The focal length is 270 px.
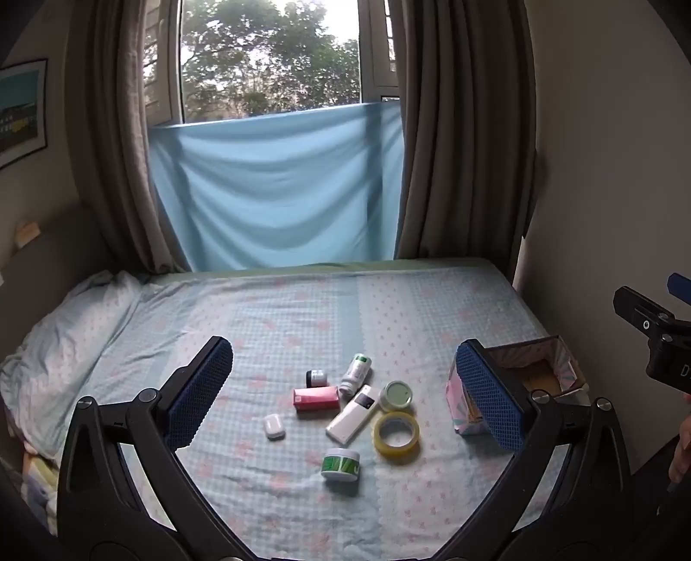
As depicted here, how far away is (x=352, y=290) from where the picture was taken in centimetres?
91.5

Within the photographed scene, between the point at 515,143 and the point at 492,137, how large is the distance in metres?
0.096

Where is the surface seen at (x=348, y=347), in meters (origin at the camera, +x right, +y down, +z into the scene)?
(0.007, 0.225, 0.711)

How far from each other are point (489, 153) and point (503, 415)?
1078mm

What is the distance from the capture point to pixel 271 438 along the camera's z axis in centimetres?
48.2

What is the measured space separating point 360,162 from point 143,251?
107.6 centimetres

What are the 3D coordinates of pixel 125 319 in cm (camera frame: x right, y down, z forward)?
(-87.8, 21.5, 77.5)

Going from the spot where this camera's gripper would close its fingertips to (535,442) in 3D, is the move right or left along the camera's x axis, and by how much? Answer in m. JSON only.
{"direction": "right", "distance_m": 0.053}

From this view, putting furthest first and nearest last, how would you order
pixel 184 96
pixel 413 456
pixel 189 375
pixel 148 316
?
1. pixel 184 96
2. pixel 148 316
3. pixel 413 456
4. pixel 189 375

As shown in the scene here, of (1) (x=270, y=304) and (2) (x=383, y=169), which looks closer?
(1) (x=270, y=304)

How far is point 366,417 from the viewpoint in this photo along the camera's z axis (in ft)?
1.713

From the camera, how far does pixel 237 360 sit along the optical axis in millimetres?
671

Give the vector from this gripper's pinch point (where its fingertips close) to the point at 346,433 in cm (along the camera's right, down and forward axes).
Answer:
(0.2, 32.3, 35.5)

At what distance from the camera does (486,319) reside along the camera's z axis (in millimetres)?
740

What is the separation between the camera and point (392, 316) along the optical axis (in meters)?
0.798

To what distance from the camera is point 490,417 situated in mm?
79

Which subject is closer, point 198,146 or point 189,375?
point 189,375

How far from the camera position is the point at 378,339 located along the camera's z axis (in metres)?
0.727

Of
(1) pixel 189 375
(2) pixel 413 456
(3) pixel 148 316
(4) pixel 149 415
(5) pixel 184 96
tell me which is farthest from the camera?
(5) pixel 184 96

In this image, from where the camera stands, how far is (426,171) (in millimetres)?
908

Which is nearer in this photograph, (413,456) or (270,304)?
(413,456)

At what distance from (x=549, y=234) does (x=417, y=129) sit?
0.649 metres

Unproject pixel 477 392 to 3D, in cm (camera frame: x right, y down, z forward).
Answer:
(5.5, 5.3, 9.2)

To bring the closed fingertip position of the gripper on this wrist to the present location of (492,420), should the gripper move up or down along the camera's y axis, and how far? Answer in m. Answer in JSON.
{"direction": "down", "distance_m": 0.024}

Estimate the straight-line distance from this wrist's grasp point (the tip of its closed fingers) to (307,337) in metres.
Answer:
0.651

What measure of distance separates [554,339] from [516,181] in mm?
664

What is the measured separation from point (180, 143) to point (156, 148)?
5.67 inches
